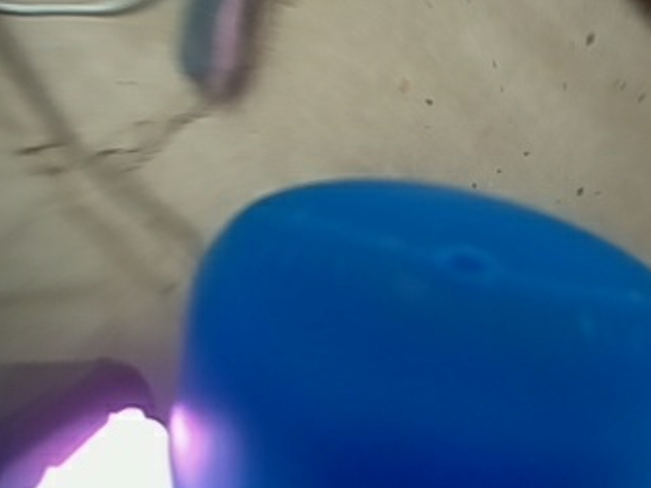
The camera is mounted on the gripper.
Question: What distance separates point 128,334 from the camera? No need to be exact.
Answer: It's about 13 cm away.

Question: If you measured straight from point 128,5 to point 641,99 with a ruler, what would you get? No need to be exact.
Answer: That's roughly 11 cm.

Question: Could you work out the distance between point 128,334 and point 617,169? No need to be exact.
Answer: Around 11 cm.

